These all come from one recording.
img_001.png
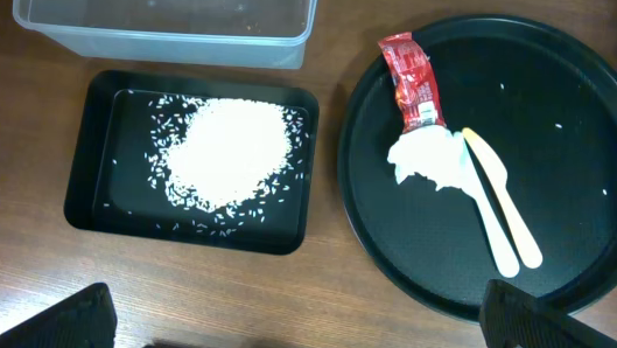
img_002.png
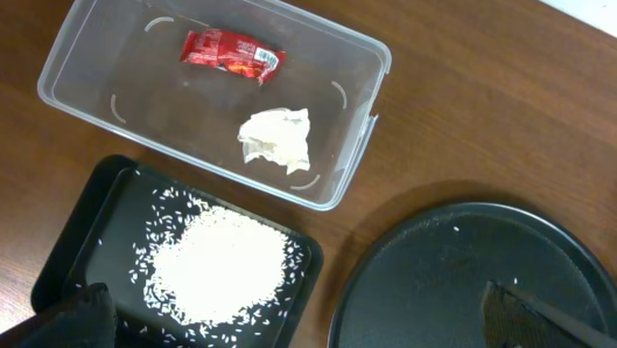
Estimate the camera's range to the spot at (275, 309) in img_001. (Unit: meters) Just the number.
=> 0.433
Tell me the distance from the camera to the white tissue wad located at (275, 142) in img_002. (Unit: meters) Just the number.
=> 0.435
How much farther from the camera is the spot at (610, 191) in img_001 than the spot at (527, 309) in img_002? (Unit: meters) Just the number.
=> 0.370
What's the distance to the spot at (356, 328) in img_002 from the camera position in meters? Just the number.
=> 0.443
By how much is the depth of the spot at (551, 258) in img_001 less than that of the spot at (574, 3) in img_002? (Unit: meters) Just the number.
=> 0.070
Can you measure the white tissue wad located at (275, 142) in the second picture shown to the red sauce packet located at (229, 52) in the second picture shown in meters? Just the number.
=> 0.120
